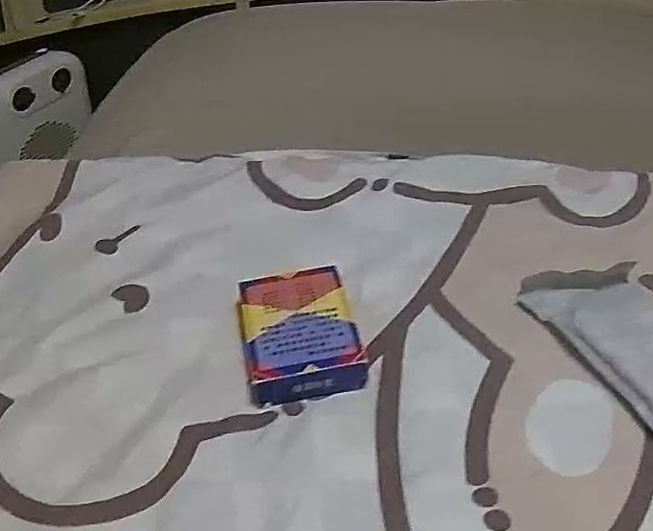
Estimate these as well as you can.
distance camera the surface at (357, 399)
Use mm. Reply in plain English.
The surface at (357, 399) has a depth from the camera of 359 millimeters.
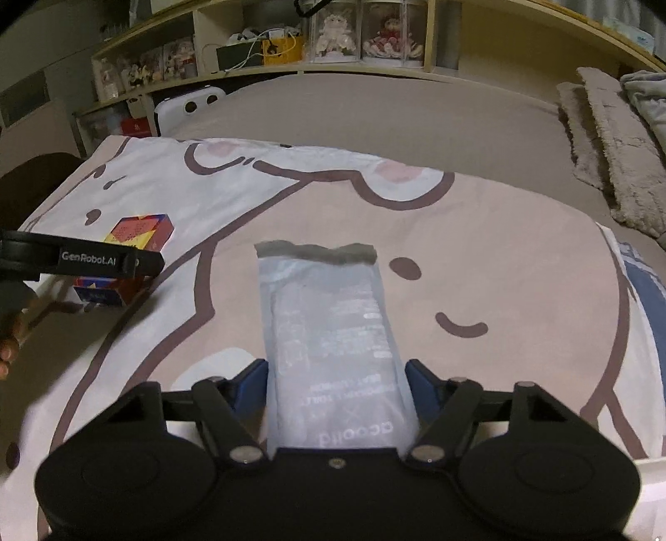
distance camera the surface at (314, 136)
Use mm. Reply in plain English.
The surface at (314, 136) has a depth from the camera of 375 millimeters.
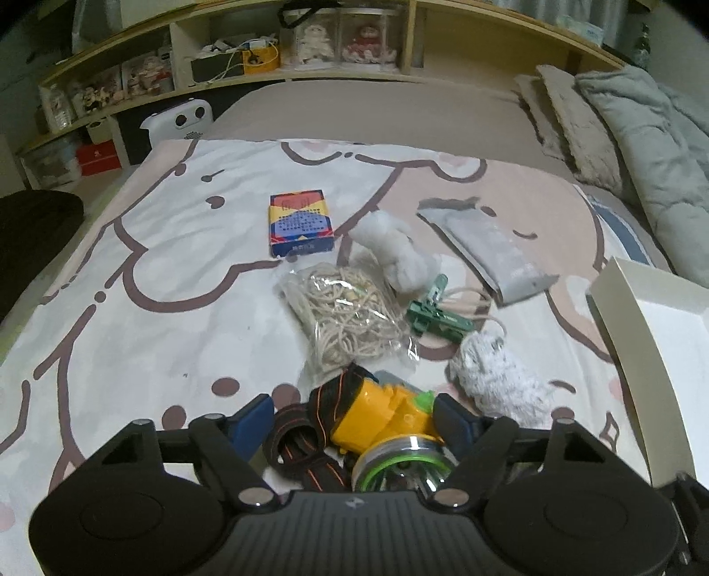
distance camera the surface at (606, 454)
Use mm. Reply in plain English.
The surface at (606, 454) has a depth from the camera of 65 millimeters.
